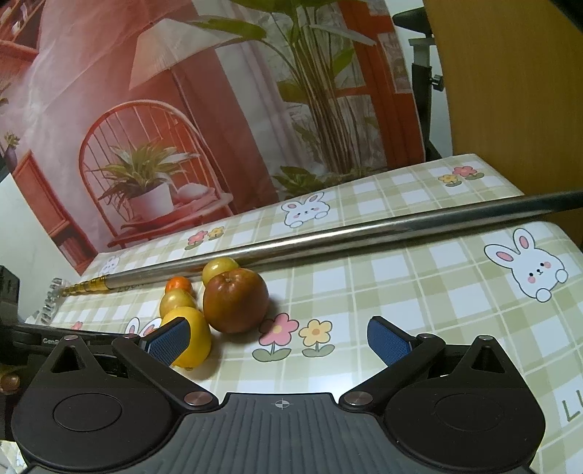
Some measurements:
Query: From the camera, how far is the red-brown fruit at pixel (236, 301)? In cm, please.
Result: Approximately 26.0 cm.
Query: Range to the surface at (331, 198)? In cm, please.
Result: Roughly 43.8 cm.
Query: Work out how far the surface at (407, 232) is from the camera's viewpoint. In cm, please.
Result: 28.3 cm from the camera.
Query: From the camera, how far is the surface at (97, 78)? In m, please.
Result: Maybe 0.473 m.
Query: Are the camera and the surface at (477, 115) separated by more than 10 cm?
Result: Yes.
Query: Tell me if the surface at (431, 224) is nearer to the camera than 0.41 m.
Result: Yes.
